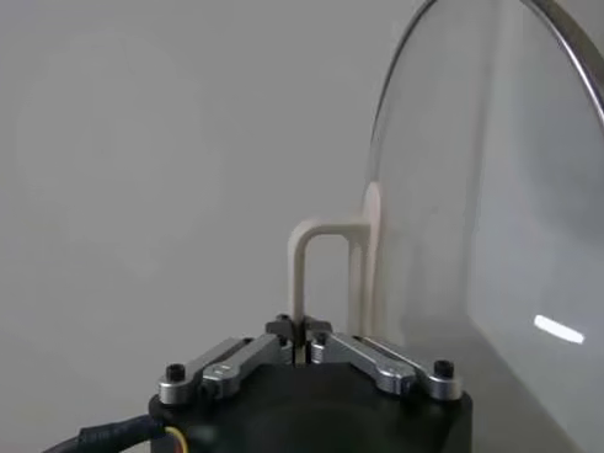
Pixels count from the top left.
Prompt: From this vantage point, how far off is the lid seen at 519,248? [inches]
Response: 17.9in.

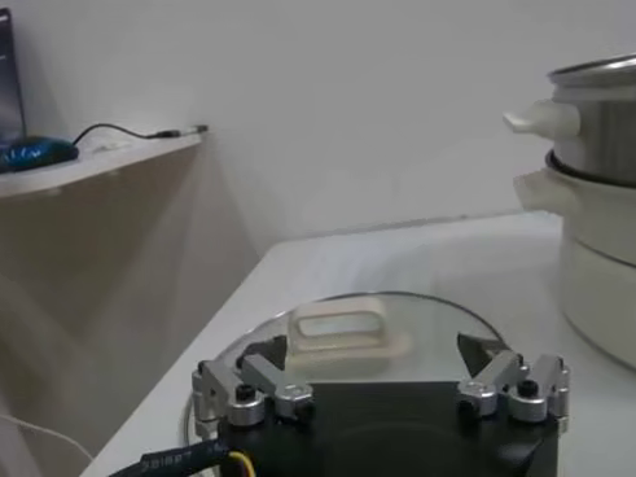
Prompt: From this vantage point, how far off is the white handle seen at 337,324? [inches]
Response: 14.1in.

